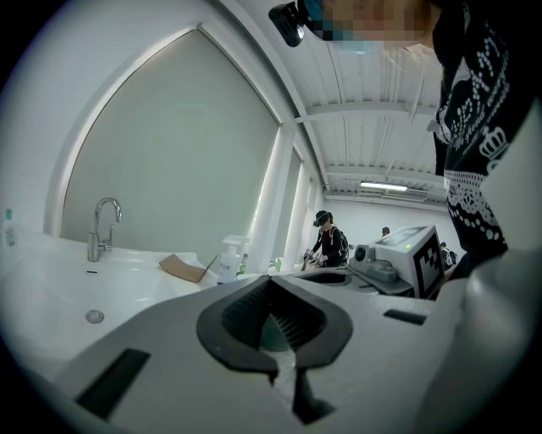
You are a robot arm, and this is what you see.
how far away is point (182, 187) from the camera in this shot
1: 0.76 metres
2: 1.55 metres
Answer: 1
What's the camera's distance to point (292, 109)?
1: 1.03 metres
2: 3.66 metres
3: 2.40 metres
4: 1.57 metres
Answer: 4
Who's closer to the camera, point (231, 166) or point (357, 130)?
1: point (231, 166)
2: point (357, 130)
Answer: 1
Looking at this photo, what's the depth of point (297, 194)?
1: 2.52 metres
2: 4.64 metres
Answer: 1
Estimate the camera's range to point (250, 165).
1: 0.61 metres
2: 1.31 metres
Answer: 2
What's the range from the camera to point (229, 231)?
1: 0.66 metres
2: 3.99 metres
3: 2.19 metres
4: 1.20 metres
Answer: 4
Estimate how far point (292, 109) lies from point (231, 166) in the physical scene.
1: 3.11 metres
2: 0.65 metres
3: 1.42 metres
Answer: 3
